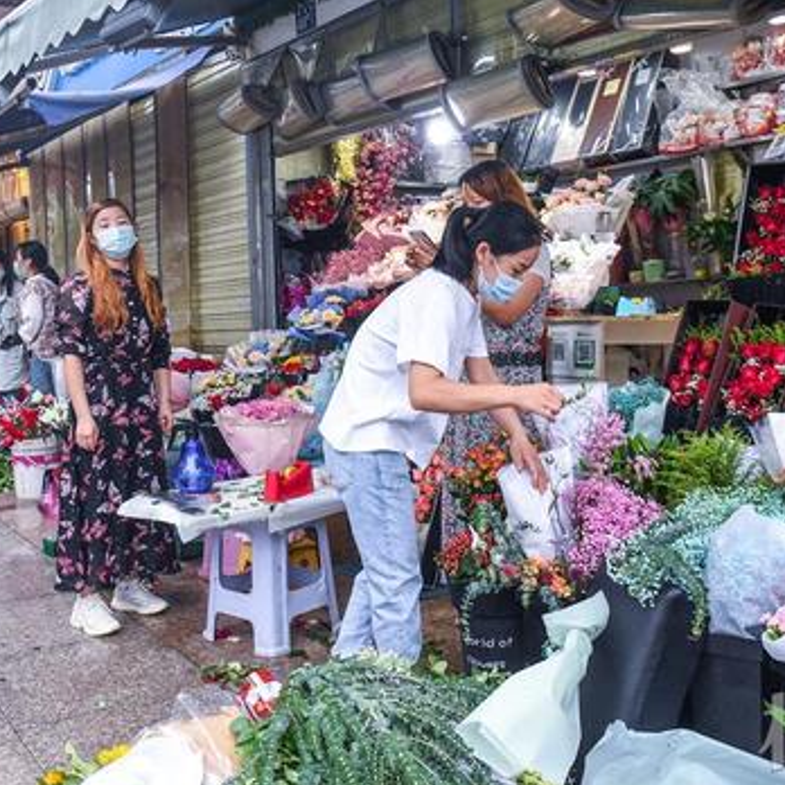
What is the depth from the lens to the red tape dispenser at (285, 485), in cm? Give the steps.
Edges: (262, 491), (313, 475)
Actual size across the view ≈ 23.0 cm
Size in pixels = √((313 − 262)² + (491 − 475)²) = 53 px
Focal length ≈ 1010 px
Distance from the camera = focal length × actual size / size in pixels = 1010 × 23.0 / 53 = 438.3 cm
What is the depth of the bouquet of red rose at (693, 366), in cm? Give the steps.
Edges: (705, 326), (681, 407)
Actual size across the view ≈ 35.5 cm
Size in pixels = √((705 − 681)² + (407 − 326)²) = 84 px
Distance from the camera = focal length × actual size / size in pixels = 1010 × 35.5 / 84 = 426.8 cm
